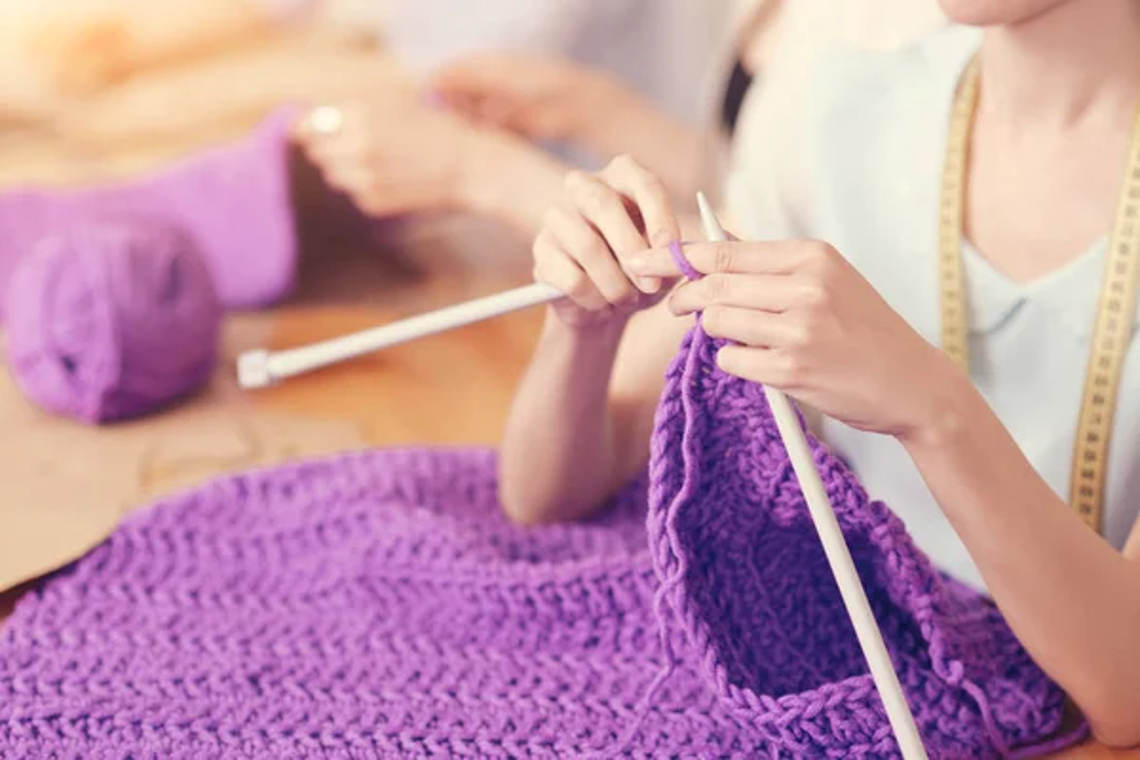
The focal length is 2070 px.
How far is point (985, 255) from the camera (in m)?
1.298
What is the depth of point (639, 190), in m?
1.203
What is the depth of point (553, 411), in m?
1.332
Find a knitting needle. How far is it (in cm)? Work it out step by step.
Position in the image: (382, 337)
Opposite edges: (238, 375), (557, 291)
Span in the image = √((557 - 238)² + (375 - 291)²) = 330 px
True span ≈ 20.0 cm
Depth = focal length × true span / span in the image = 2070 × 20.0 / 330 = 125.5 cm
